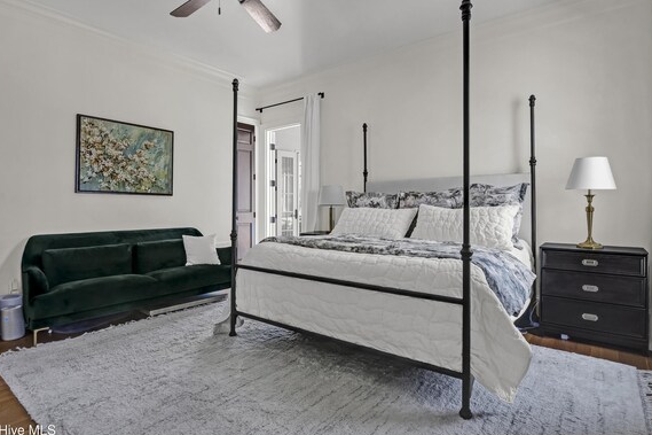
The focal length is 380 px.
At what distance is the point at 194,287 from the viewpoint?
156 inches

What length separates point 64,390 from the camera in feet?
7.10

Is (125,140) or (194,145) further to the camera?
(194,145)

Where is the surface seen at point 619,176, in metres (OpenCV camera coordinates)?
(2.42, -0.34, 3.17)

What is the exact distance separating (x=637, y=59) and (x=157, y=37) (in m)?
4.56

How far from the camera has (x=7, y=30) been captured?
3.27 meters

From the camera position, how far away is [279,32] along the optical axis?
398 centimetres

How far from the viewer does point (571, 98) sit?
3376mm

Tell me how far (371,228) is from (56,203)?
308 centimetres

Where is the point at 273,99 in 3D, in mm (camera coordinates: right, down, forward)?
(-825, -1846, 5854)

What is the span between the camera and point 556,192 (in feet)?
11.3

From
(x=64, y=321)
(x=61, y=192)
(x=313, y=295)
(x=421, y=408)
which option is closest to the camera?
(x=421, y=408)

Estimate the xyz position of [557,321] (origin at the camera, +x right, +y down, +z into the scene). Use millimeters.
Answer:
(1833, 824, 3056)

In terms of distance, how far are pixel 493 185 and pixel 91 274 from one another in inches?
155

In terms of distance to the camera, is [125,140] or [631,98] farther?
[125,140]

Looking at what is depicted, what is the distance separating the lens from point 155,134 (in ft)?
14.6

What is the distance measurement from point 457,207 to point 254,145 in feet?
11.9

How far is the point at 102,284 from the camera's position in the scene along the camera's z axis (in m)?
3.26

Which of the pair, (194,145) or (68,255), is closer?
(68,255)

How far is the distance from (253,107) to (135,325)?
3827mm

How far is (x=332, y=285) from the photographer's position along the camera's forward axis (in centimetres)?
242

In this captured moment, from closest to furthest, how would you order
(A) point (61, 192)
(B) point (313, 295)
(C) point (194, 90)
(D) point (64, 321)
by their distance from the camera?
(B) point (313, 295)
(D) point (64, 321)
(A) point (61, 192)
(C) point (194, 90)

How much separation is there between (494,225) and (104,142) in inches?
154
